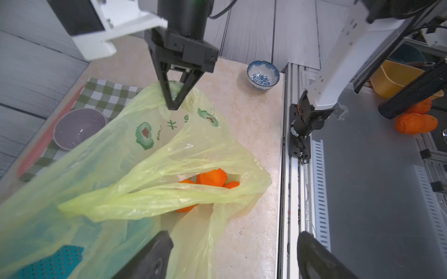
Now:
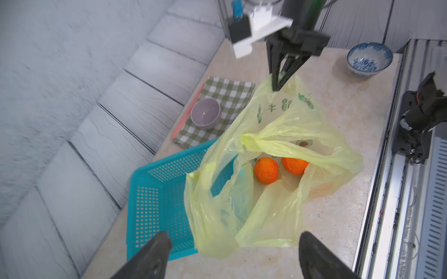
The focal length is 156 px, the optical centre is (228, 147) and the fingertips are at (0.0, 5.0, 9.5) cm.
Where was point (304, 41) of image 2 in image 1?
[184, 50]
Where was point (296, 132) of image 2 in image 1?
[191, 166]
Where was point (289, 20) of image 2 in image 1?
[162, 20]
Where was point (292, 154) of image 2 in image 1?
[186, 202]
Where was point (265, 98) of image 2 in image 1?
[158, 114]
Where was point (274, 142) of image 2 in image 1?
[154, 190]
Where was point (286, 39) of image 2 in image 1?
[162, 44]
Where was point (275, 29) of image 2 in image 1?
[143, 28]
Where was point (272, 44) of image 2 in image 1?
[151, 49]
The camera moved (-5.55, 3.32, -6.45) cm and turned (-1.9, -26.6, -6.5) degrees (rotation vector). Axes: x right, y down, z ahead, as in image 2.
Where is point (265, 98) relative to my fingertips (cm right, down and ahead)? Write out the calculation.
Same point in image 1: (158, 114)
Lens distortion: small
Without the rotation = (158, 114) rotated by (1.9, 26.6, 6.5) degrees = (238, 108)
Shift in x = 238 - 265 = -27 px
Pixels from centre = 238 - 228 = 10 px
Depth = (focal length × move right - pixels from centre × move ahead) / shift = (156 × (-5.55) - 10 × (-6.45)) / (-27) = (-865.8 - (-64.5)) / (-27) = -801.3 / (-27) = 29.7 cm
Right of the camera ≈ 7.1 cm
Down from the camera ≈ -8.8 cm
From the fingertips = (right, down, depth) - fingertips = (7.1, -8.8, 29.7) - (0.0, 5.0, 9.5) = (7.1, -13.8, 20.2) cm
Is that point where the fingertips would close? no
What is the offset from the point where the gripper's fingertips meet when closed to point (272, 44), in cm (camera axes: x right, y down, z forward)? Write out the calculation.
Same point in image 1: (151, 49)
Lens distortion: small
Without the rotation = (151, 49) rotated by (1.9, 26.6, 6.5) degrees = (239, 47)
Shift in x = 239 - 272 = -33 px
Pixels from centre = 239 - 228 = 11 px
Depth = (focal length × move right - pixels from centre × move ahead) / shift = (156 × (-5.55) - 11 × (-6.45)) / (-33) = (-865.8 - (-70.95)) / (-33) = -794.85 / (-33) = 24.1 cm
Right of the camera ≈ 6.8 cm
Down from the camera ≈ -14.9 cm
From the fingertips = (right, down, depth) - fingertips = (6.8, -14.9, 24.1) - (0.0, 5.0, 9.5) = (6.8, -19.9, 14.6) cm
Is that point where the fingertips would close? no
